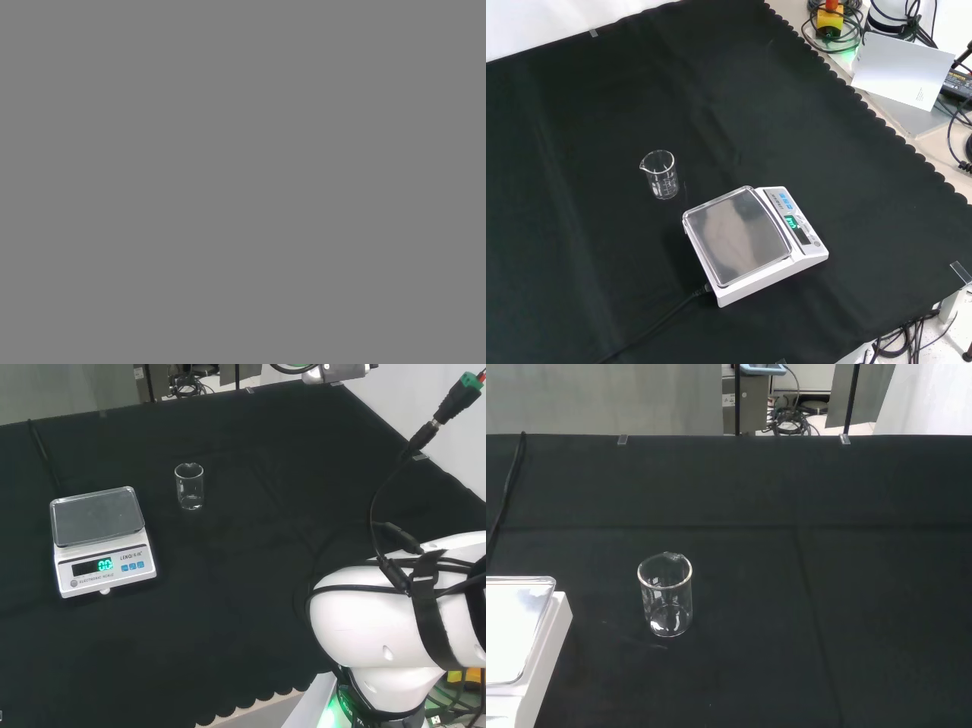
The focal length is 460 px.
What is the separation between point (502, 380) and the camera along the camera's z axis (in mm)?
1420

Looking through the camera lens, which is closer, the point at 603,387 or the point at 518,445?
the point at 518,445

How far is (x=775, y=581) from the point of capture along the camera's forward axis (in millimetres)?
709

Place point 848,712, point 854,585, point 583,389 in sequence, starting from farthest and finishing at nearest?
point 583,389
point 854,585
point 848,712

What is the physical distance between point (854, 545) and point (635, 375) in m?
1.00

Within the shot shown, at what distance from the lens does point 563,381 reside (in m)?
1.44

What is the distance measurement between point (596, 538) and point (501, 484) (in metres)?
0.27

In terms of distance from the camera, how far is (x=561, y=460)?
971mm

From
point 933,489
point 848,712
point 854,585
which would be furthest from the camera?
point 933,489

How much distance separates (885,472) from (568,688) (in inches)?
28.12

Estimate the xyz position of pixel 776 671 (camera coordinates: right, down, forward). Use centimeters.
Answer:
(5.7, 15.8, 58.9)

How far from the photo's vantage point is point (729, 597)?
26.86 inches

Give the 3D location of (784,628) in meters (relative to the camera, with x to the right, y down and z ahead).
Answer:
(0.074, 0.114, 0.639)

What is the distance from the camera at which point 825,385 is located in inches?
101.90

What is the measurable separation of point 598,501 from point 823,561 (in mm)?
425

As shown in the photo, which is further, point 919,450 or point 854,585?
point 919,450

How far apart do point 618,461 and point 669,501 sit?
186mm

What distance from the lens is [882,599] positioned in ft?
2.24

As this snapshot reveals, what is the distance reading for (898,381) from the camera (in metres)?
1.80

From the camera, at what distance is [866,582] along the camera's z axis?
71.1 cm

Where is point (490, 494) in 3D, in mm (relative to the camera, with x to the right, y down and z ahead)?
(-448, -97, 875)

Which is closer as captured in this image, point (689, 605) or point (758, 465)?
point (689, 605)

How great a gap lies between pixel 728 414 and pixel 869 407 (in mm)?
608
